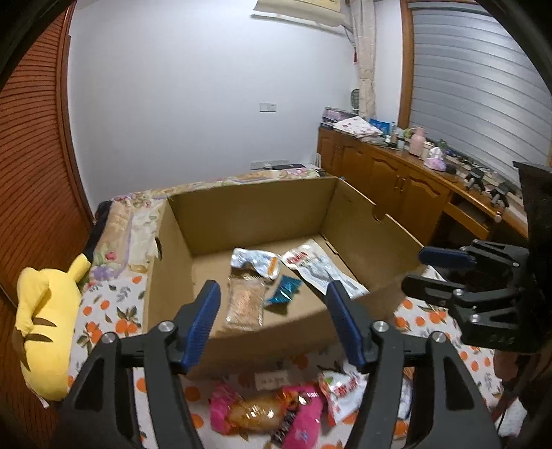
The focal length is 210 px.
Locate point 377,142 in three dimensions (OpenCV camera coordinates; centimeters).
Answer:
(85.6, -72.9, 151.6)

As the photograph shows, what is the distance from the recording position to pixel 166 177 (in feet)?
5.952

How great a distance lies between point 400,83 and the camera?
4.340 feet

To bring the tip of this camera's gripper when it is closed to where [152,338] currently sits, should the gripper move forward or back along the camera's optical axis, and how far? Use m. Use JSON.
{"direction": "back", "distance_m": 0.068}

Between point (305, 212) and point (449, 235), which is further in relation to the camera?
point (449, 235)

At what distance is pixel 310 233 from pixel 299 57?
2.057 metres

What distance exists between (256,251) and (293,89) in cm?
200.7

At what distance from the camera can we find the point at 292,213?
38.7 centimetres

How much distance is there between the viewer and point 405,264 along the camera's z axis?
24.3 centimetres

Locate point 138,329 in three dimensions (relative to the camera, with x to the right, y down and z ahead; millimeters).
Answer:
(-195, 143, 234)

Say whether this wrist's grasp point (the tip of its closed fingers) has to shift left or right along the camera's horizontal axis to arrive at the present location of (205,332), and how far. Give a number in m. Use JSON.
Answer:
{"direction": "left", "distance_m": 0.031}

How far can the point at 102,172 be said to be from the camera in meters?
1.481

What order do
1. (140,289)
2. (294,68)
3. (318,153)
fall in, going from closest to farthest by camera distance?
(140,289) → (294,68) → (318,153)

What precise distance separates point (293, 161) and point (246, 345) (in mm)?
2277

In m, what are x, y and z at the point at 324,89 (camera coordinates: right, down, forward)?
(0.527, -1.477, 1.852)

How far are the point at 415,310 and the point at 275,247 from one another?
0.916ft

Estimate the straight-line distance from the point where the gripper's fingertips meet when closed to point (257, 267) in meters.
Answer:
0.205

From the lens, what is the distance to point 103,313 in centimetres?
24.0

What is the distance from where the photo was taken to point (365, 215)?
1.035 ft

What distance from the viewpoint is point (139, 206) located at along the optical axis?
98.9cm

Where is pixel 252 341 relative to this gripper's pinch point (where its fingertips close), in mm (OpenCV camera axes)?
(-17, 52, 18)

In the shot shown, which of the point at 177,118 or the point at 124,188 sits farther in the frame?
the point at 124,188

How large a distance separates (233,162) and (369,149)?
50.41 inches

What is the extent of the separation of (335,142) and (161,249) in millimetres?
2048

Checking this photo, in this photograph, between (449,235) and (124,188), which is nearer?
(449,235)

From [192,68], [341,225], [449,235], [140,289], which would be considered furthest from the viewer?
[192,68]

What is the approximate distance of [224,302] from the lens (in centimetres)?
29.1
